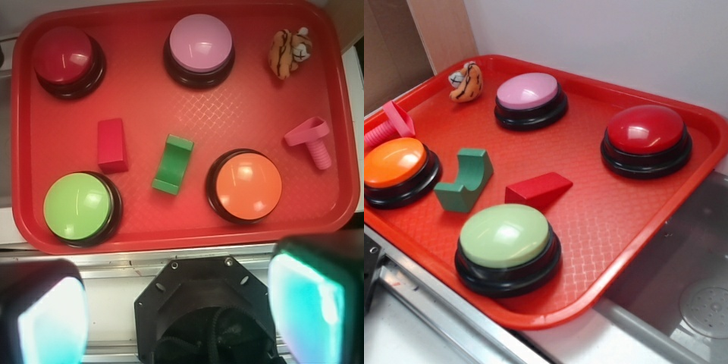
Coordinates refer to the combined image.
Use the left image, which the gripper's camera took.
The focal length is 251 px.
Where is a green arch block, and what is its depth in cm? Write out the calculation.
Pixel: (173, 164)
Edges: (164, 191), (182, 137)
Size in the image = sqrt((182 - 164)**2 + (191 - 137)**2) = 57 px
True size ~ 6.4 cm
Depth = focal length * true size / size in the image = 251 * 6.4 / 57 = 28.2 cm
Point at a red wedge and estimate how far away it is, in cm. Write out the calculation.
Pixel: (112, 143)
Edges: (107, 119), (114, 173)
Size in the image = sqrt((114 - 107)**2 + (173 - 119)**2) = 54 px
True size ~ 6.4 cm
Depth = focal length * true size / size in the image = 251 * 6.4 / 54 = 29.7 cm
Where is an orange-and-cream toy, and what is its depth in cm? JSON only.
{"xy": [289, 51], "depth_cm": 29.3}
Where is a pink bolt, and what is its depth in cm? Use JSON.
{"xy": [311, 138], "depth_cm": 27.9}
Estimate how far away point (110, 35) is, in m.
0.321
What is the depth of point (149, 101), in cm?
31.3
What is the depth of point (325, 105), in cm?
31.3
